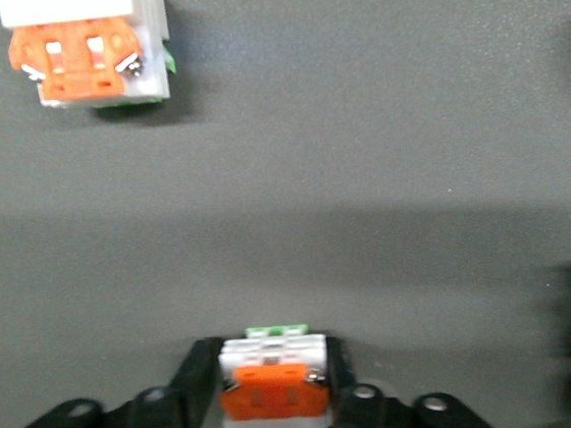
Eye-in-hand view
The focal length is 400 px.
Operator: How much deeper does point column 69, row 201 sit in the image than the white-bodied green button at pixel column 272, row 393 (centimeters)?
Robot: approximately 2.5 cm
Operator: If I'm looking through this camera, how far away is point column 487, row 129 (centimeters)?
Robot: approximately 13.6 cm
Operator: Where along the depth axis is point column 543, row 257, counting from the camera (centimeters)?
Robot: approximately 14.4 cm
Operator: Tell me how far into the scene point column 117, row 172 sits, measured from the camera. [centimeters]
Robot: approximately 14.7 cm
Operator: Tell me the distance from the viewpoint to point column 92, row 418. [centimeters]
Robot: approximately 10.6 cm
